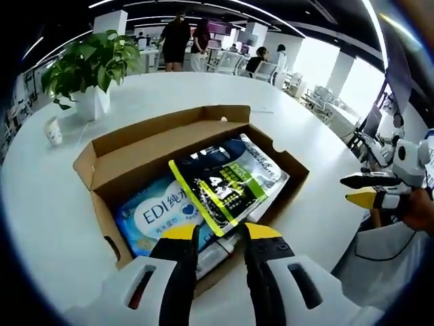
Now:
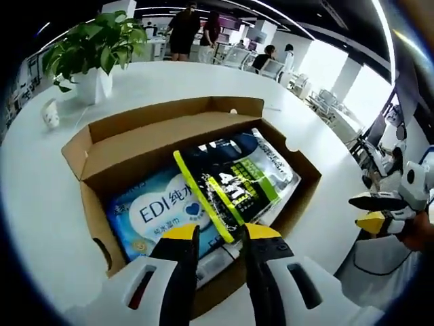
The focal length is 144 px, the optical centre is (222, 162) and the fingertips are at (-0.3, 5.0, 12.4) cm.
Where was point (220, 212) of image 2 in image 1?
[211, 210]
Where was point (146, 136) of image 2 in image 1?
[145, 149]
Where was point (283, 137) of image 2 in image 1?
[270, 140]
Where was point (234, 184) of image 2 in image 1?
[223, 185]
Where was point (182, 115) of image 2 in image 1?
[176, 126]
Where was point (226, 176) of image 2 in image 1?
[216, 180]
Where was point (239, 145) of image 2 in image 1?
[228, 151]
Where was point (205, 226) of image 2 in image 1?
[200, 224]
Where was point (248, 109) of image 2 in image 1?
[236, 116]
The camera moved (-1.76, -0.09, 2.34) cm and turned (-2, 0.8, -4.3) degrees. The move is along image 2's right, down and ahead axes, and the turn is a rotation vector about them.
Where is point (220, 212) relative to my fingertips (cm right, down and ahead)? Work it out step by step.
In image 1: (211, 210)
Lens distortion: too large to triangulate
Depth by eye ~ 14.2 cm
Right of the camera ~ -0.1 cm
Down from the camera ~ 5.2 cm
From the fingertips = (right, down, depth) - fingertips = (-0.1, 5.2, 14.2) - (-0.3, 5.0, 12.4) = (0.2, 0.2, 1.8) cm
Would the fingertips close on that exact spot? no
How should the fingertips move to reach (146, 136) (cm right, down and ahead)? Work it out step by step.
In image 1: (145, 149)
Lens distortion: too large to triangulate
Depth by eye ~ 18.8 cm
Right of the camera ~ -11.1 cm
Down from the camera ~ -3.7 cm
From the fingertips = (right, down, depth) - fingertips = (-11.1, -3.7, 18.8) - (-0.3, 5.0, 12.4) = (-10.8, -8.7, 6.4) cm
Would the fingertips close on that exact spot? no
